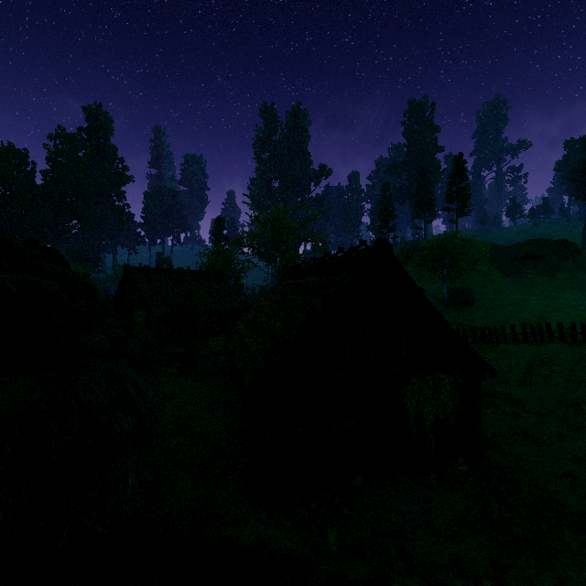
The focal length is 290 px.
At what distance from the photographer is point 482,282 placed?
47.3 metres

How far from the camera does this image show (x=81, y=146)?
72375mm

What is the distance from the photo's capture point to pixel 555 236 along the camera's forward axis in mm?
79750

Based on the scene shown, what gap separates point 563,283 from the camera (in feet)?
136

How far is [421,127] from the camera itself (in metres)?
79.8

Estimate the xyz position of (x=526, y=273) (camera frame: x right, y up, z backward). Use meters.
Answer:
(36.68, 3.10, -46.12)

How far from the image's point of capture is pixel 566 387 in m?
15.2

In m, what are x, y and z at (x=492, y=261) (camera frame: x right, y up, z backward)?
(33.79, 5.36, -49.72)

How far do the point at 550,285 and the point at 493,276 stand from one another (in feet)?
23.9

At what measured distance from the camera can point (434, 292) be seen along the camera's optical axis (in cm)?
4728

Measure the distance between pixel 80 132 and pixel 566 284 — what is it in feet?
362

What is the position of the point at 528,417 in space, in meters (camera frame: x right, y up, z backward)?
(11.47, -6.08, -14.25)

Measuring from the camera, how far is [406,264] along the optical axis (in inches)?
2392

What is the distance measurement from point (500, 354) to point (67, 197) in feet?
295

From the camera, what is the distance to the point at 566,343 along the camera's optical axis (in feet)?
58.6
